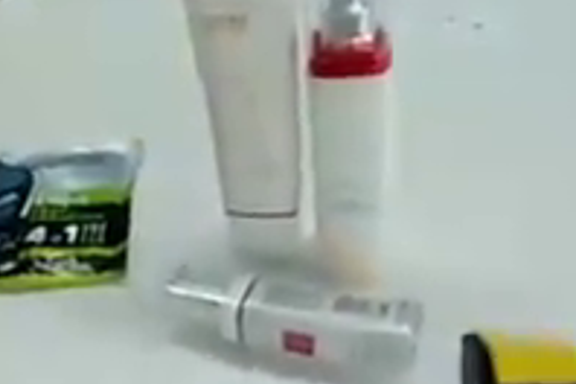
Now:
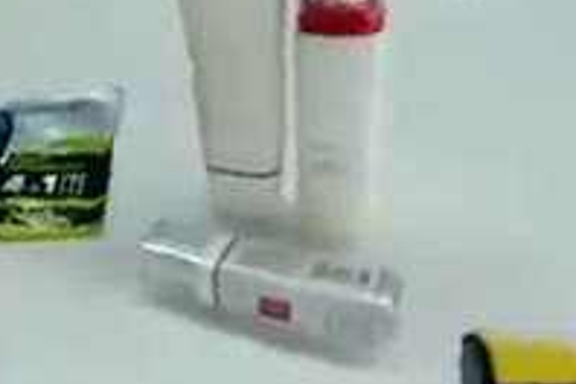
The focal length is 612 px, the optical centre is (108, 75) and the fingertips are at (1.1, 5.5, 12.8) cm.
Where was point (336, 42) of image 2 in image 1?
[346, 83]
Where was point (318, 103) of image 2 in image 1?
[332, 143]
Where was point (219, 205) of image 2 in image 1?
[240, 246]
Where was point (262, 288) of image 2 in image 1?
[285, 324]
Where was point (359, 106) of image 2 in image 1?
[372, 144]
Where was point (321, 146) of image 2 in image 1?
[337, 185]
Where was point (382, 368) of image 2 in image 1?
out of view
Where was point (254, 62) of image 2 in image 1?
[270, 108]
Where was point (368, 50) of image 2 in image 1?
[377, 90]
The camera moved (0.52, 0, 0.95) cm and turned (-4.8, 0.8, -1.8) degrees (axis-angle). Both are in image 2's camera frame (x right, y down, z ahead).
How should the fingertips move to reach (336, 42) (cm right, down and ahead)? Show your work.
Match in image 1: (346, 83)
Lens distortion: too large to triangulate
Depth by eye ≈ 23.7 cm
Right of the camera ≈ 9.3 cm
Down from the camera ≈ -1.3 cm
From the fingertips = (right, down, depth) − fingertips = (9.3, -1.3, 23.7) − (1.1, 5.5, 12.8) = (8.2, -6.8, 10.9) cm
Between the fingers? no
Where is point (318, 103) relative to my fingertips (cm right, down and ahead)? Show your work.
Match in image 1: (332, 143)
Lens distortion: too large to triangulate
Depth by eye ≈ 25.5 cm
Right of the camera ≈ 9.2 cm
Down from the camera ≈ 1.2 cm
From the fingertips = (right, down, depth) − fingertips = (9.2, 1.2, 25.5) − (1.1, 5.5, 12.8) = (8.1, -4.3, 12.7) cm
Between the fingers? no
